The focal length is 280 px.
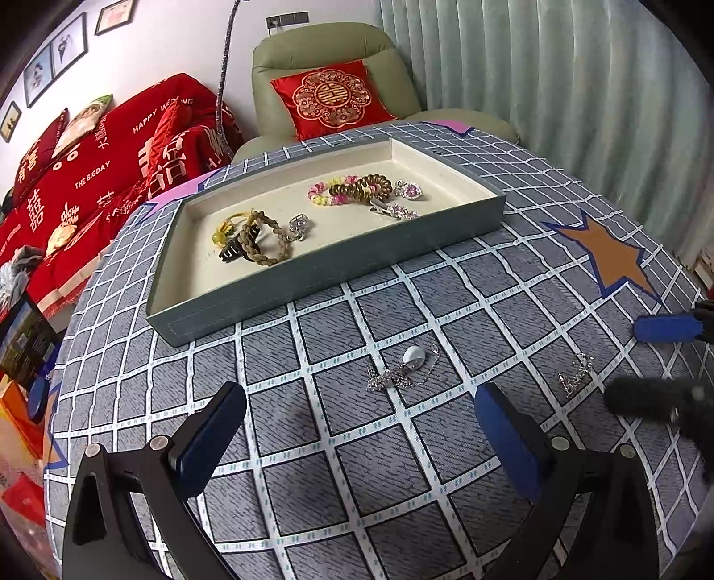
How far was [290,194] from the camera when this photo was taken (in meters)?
0.29

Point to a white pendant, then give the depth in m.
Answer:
[414, 357], 0.138 m

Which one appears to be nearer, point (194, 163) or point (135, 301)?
point (135, 301)

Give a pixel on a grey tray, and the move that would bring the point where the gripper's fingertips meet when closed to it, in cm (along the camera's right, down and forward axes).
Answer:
[313, 268], offset (-2.9, -5.8, 3.9)

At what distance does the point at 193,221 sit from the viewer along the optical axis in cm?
28.3

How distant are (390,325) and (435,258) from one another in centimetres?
7.0

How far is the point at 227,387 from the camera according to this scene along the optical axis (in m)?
0.10

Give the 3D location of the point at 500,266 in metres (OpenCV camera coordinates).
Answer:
(0.104, -0.029, 0.185)

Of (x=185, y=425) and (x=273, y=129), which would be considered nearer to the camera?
(x=185, y=425)

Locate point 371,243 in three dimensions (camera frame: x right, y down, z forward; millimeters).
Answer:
(7, -40, 174)

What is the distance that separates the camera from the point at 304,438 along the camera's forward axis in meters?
0.12

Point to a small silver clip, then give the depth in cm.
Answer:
(576, 373), 12.4 cm

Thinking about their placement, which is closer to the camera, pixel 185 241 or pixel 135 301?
pixel 135 301

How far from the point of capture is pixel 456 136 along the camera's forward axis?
435mm

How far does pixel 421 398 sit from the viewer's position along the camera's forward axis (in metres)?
0.13

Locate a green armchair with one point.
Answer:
[330,58]

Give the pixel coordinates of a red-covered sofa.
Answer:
[89,170]

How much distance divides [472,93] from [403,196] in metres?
1.09

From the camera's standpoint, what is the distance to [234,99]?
1.12 m

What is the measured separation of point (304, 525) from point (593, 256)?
0.980ft

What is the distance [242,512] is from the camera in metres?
0.10

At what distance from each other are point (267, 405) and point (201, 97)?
1649 millimetres
